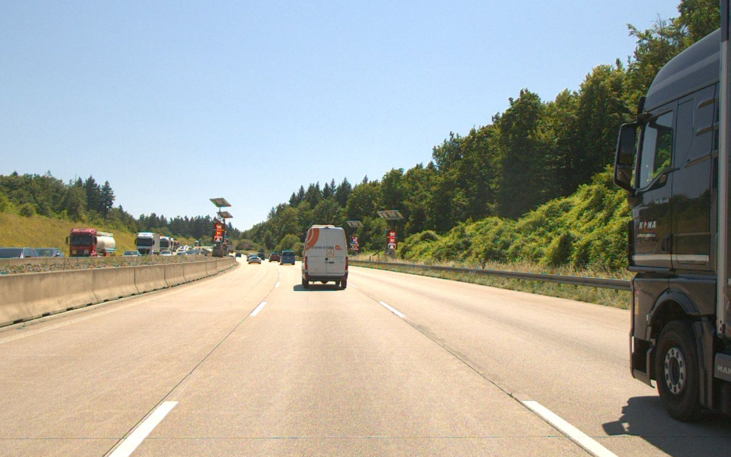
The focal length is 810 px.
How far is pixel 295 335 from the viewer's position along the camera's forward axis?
1527 centimetres

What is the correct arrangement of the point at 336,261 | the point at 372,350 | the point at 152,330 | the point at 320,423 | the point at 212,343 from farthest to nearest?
the point at 336,261 > the point at 152,330 > the point at 212,343 > the point at 372,350 > the point at 320,423

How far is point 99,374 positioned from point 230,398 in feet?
8.32

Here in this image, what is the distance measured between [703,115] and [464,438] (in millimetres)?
3543

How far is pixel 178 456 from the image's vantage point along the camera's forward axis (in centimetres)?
611

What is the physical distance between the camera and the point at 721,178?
22.9 feet

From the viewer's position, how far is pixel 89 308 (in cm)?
2269

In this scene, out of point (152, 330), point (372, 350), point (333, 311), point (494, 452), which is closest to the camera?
point (494, 452)

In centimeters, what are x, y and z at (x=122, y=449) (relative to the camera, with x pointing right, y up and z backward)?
(-191, -166, -631)

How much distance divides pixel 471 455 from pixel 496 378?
3.90 metres

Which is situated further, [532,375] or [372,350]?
[372,350]

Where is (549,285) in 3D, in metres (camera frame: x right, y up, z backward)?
(7.51, -2.22, -33.34)

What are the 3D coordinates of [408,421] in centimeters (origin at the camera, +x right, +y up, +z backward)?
(39, -169, -744)

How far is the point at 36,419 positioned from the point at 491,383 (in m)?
5.07

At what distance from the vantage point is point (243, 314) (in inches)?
808

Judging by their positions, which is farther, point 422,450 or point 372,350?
point 372,350

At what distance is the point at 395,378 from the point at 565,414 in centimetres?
278

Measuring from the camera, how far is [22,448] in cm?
627

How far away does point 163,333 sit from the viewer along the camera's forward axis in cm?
1573

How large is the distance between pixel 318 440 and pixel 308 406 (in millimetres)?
1450

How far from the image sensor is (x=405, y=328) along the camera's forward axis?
16.8m

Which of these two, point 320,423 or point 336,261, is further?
point 336,261

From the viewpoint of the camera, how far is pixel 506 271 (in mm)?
44855
